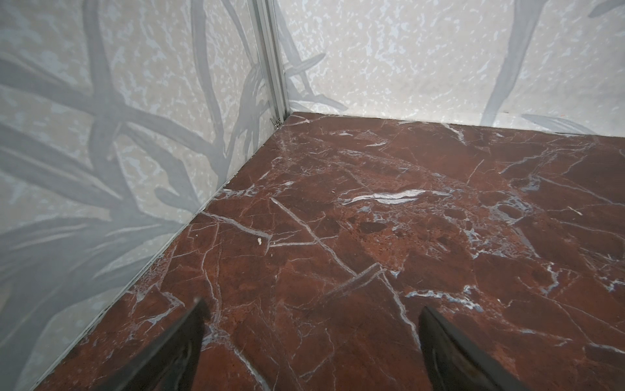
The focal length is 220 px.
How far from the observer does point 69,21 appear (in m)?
0.195

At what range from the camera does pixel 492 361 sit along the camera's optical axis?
64mm

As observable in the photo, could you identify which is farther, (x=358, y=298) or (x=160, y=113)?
(x=160, y=113)

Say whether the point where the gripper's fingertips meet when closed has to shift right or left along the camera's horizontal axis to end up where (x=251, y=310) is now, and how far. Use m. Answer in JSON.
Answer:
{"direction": "left", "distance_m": 0.051}

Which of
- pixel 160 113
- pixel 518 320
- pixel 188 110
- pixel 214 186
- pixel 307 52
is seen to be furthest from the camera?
pixel 307 52

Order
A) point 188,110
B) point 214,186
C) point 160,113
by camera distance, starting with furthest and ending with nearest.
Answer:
point 214,186 → point 188,110 → point 160,113

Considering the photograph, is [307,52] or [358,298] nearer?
[358,298]

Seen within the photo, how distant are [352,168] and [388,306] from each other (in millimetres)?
176

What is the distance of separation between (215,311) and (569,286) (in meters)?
0.291

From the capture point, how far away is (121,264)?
264 mm

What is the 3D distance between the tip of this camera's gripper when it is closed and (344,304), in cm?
10.0

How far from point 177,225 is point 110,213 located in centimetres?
8.4

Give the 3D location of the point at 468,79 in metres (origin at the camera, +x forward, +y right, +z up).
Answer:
(0.350, 0.250, 0.172)

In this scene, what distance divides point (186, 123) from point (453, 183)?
1.192ft

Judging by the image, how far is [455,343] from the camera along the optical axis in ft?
0.232

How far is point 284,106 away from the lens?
479 millimetres

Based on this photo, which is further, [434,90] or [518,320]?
[434,90]

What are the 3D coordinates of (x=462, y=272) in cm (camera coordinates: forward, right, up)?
(19.2, 13.2, -6.4)

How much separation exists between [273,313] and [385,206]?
0.518 feet

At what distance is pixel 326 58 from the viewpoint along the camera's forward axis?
409 millimetres

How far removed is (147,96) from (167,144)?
0.056 meters

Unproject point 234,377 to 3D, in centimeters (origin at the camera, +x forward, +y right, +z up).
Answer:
(15.7, -5.6, -12.2)

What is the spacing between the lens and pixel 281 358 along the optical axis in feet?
0.533

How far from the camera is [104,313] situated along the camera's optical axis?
0.656 ft

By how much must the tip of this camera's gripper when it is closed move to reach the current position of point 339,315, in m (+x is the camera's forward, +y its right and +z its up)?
(0.084, 0.023, -0.041)

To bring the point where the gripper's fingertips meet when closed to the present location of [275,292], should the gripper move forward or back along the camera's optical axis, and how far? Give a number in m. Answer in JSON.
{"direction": "forward", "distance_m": 0.104}

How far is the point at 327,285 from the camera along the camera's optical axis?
197mm
